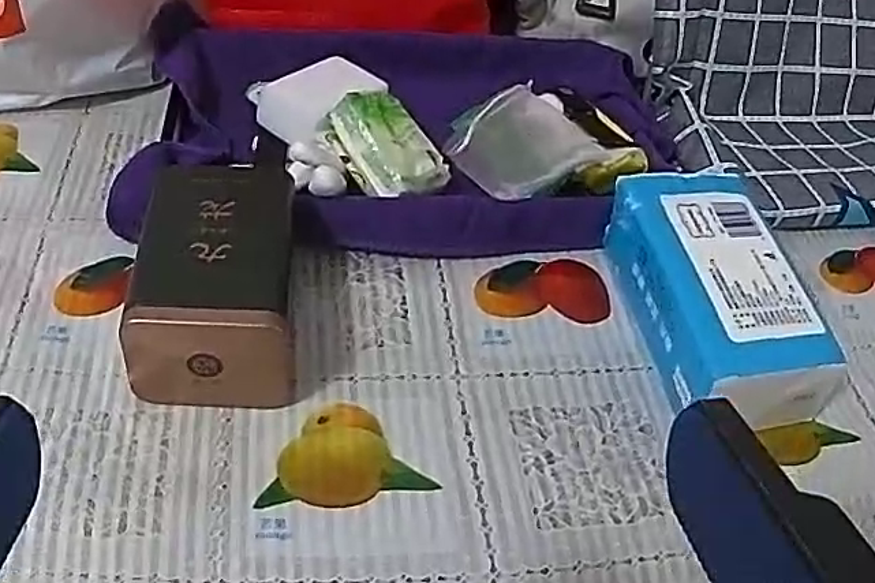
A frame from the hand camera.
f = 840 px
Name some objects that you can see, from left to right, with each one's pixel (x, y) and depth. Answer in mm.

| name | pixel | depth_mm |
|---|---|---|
| purple cloth basket | [210, 118] | 602 |
| clear plastic bag | [516, 144] | 529 |
| blue and white box | [720, 310] | 399 |

